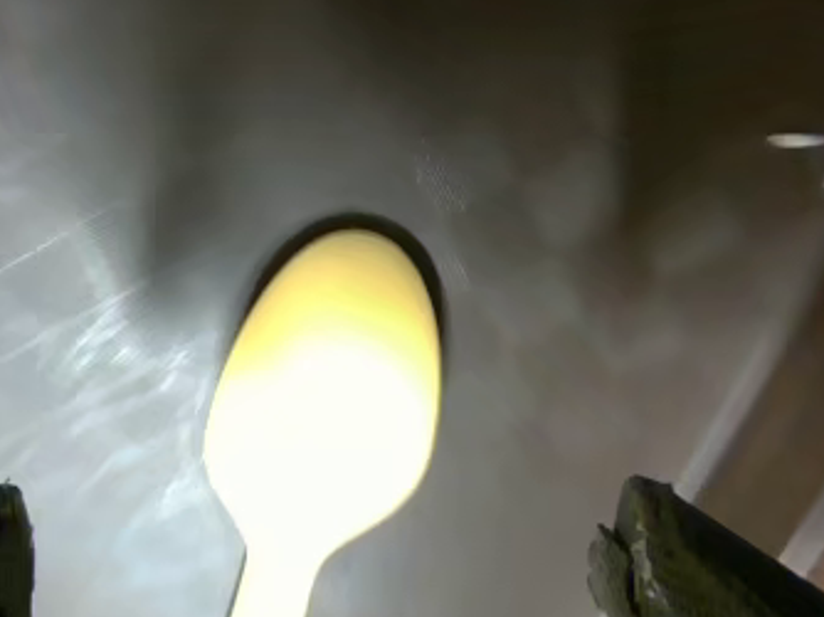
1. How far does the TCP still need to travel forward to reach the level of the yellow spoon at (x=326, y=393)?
Estimated 2.6cm.
